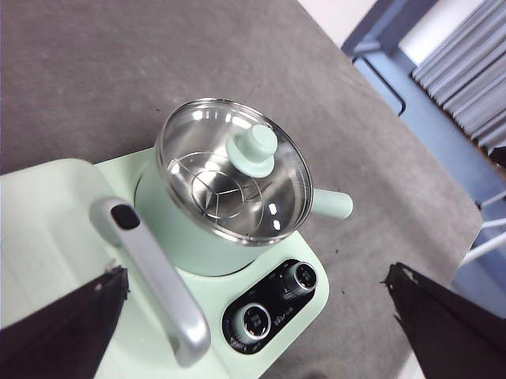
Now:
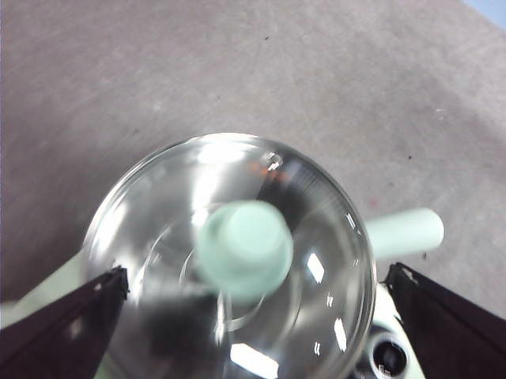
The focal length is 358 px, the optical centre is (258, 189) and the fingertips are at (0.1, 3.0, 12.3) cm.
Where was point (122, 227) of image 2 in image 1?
[177, 132]
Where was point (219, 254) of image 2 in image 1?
[239, 148]
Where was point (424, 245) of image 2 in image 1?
[340, 212]
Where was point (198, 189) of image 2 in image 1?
[218, 136]
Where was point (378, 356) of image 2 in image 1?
[299, 272]
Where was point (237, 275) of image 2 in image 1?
[247, 161]
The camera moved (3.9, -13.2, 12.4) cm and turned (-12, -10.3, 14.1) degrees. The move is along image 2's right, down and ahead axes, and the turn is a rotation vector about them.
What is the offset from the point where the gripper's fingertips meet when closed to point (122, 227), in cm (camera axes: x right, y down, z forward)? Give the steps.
Same point in image 1: (177, 132)
Lens distortion: small
Without the rotation = (177, 132) rotated by (12, 10.3, -14.1) degrees = (219, 69)
Disparity in y = 69 - 227 = -158 px
Pixels from centre = 69 - 189 = -120 px
Depth = (focal length · move down - pixels from centre · move ahead) / disparity = (358 · (-13.2) - (-120) · 12.4) / (-158) = (-4725.6 - (-1488)) / (-158) = -3237.6 / (-158) = 20.5 cm
Right of the camera = (x - centre x) · depth / focal length = (122 - 258) · 20.5 / 358 = -7.8 cm
Down from the camera = (y - centre y) · depth / focal length = (227 - 189) · 20.5 / 358 = 2.2 cm
Offset = (right, down, depth) - fingertips = (-7.8, 2.2, 20.5) - (0.1, 3.0, 12.3) = (-7.9, -0.8, 8.2) cm
Between the fingers? no
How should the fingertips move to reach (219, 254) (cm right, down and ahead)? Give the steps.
Same point in image 1: (239, 148)
Lens distortion: small
Without the rotation = (239, 148) rotated by (12, 10.3, -14.1) degrees = (284, 67)
Disparity in y = 67 - 254 = -187 px
Pixels from centre = 67 - 189 = -122 px
Depth = (focal length · move down - pixels from centre · move ahead) / disparity = (358 · (-13.2) - (-122) · 12.4) / (-187) = (-4725.6 - (-1512.8)) / (-187) = -3212.8 / (-187) = 17.2 cm
Right of the camera = (x - centre x) · depth / focal length = (219 - 258) · 17.2 / 358 = -1.9 cm
Down from the camera = (y - centre y) · depth / focal length = (254 - 189) · 17.2 / 358 = 3.1 cm
Offset = (right, down, depth) - fingertips = (-1.9, 3.1, 17.2) - (0.1, 3.0, 12.3) = (-2.0, 0.1, 4.9) cm
Between the fingers? no
